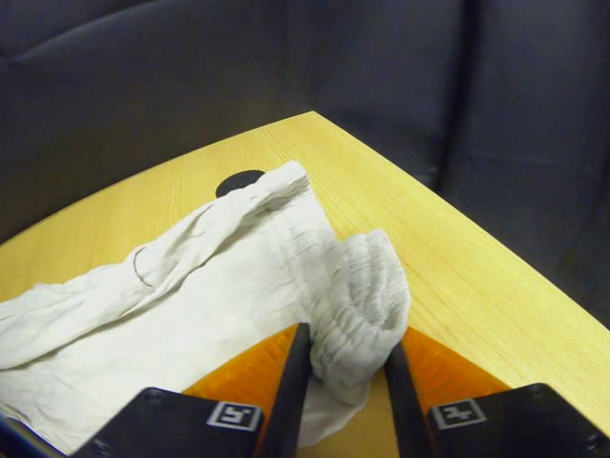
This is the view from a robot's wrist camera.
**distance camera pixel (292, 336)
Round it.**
approximately 0.13 meters

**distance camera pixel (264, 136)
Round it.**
approximately 0.38 meters

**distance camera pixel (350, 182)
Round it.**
approximately 0.27 meters

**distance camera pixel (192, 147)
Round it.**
approximately 0.39 meters

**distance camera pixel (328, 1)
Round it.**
approximately 0.24 meters

